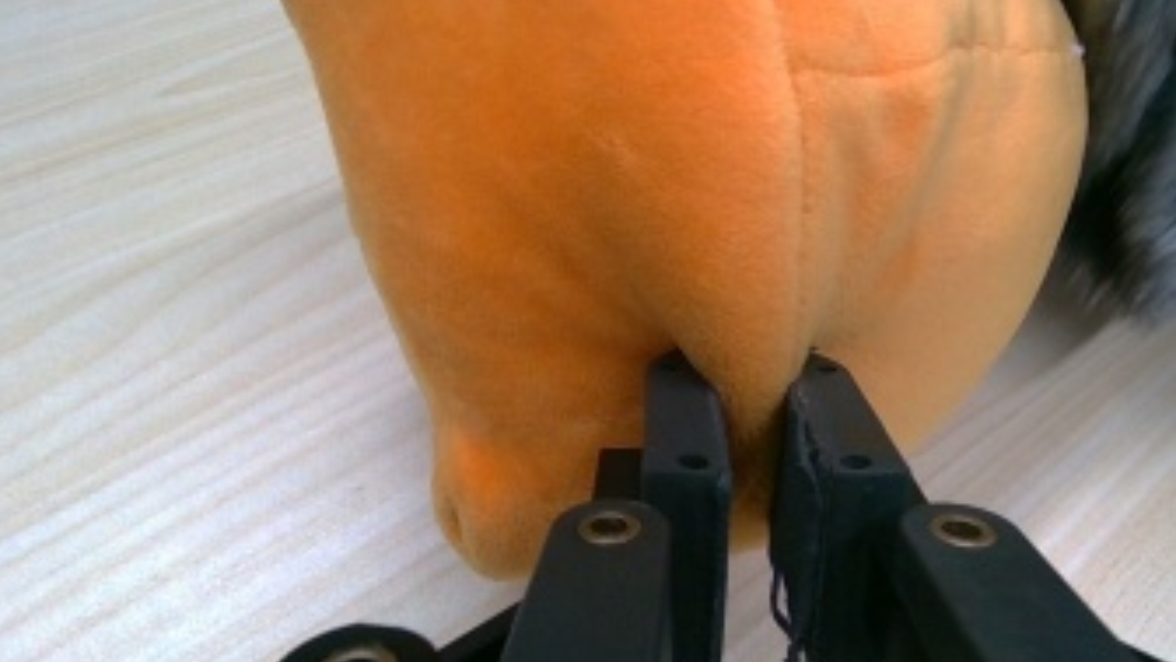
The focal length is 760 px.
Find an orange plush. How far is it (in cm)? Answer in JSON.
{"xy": [719, 155], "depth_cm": 9.5}
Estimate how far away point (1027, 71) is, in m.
0.12
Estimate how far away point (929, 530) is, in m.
0.07
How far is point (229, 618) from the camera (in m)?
0.14
